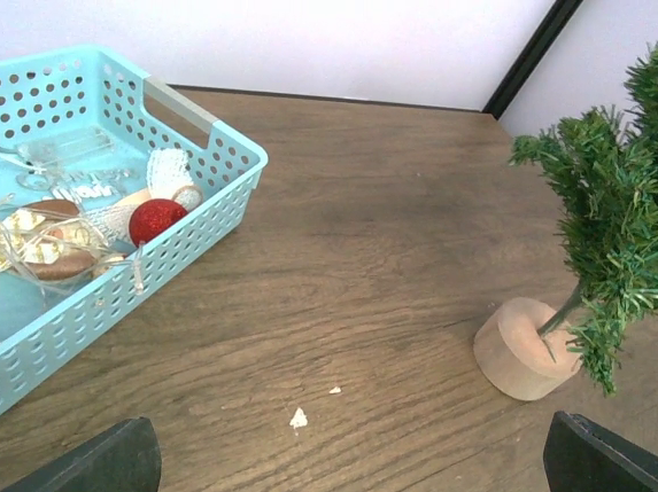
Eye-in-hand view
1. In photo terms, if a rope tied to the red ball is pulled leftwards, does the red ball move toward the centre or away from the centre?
away from the centre
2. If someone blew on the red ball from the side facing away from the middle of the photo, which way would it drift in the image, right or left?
right
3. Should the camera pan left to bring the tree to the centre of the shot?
no
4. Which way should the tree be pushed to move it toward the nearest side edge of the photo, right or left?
right
